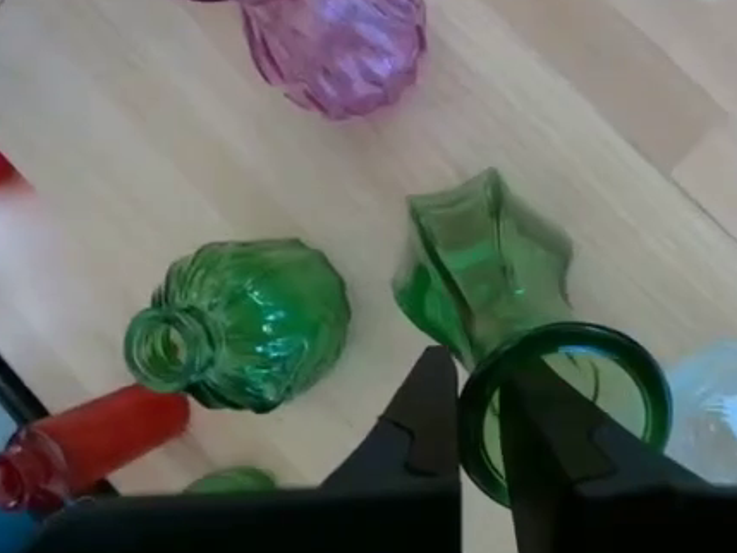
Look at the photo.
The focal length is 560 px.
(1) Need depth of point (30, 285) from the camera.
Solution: 480mm.
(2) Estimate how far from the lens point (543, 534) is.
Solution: 69mm.
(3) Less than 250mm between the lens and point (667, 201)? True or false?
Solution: True.
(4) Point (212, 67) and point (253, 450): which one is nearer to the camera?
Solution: Point (212, 67).
